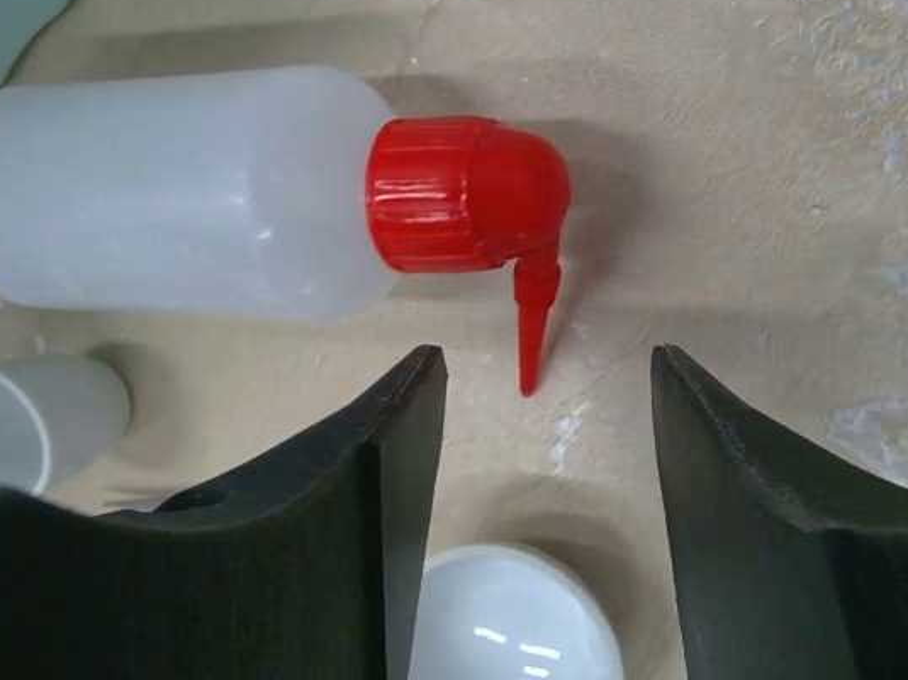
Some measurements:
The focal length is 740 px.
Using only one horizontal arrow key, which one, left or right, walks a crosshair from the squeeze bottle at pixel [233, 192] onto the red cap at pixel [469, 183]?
right
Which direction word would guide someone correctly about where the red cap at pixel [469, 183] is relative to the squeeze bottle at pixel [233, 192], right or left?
right
